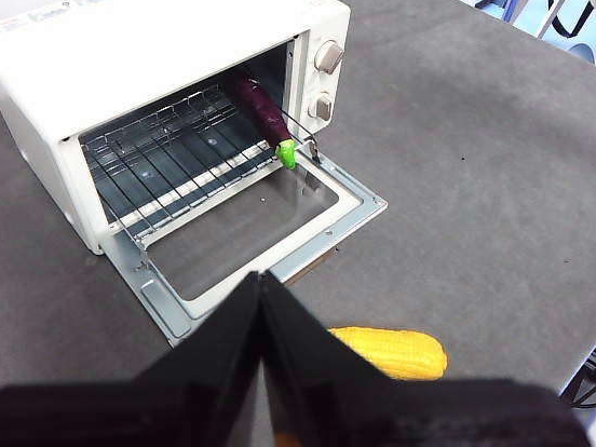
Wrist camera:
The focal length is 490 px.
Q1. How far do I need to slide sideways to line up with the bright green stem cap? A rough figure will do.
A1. Estimate: 3 centimetres to the right.

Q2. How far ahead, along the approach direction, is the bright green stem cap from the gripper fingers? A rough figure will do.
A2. Approx. 43 centimetres.

